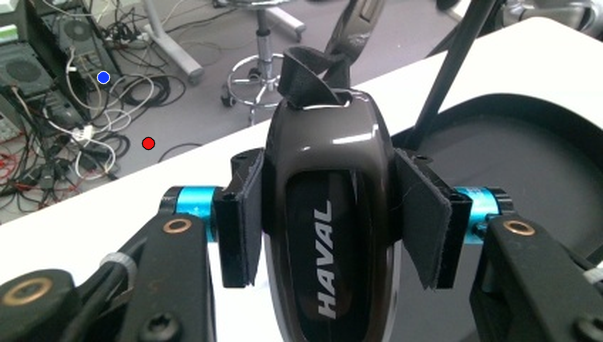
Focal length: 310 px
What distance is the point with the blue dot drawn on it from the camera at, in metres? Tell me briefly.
Its depth is about 1.282 meters.

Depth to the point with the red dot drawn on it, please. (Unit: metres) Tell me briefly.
It's 1.150 meters away.

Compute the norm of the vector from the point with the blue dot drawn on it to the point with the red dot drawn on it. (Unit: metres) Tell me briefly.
I'd say 0.407 meters.

